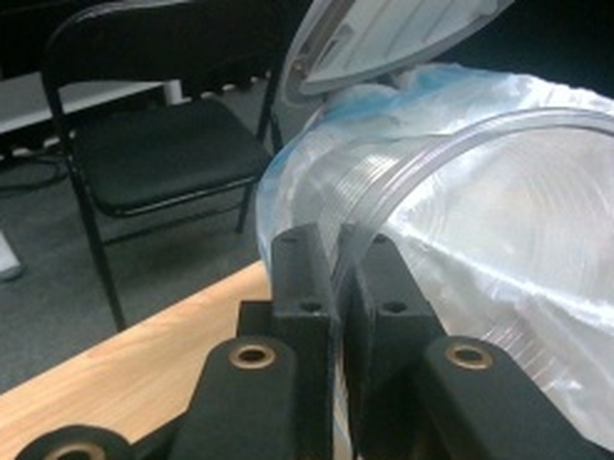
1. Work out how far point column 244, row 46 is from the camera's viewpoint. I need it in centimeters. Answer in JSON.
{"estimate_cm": 94.6}
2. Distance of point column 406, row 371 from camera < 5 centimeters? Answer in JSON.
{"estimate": false}
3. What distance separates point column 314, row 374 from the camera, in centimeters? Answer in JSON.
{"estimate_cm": 8.2}
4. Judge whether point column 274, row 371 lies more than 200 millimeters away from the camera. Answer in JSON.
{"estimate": false}
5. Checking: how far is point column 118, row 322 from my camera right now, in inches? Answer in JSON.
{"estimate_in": 44.8}
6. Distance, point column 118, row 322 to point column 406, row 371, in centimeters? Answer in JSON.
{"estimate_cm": 115.2}
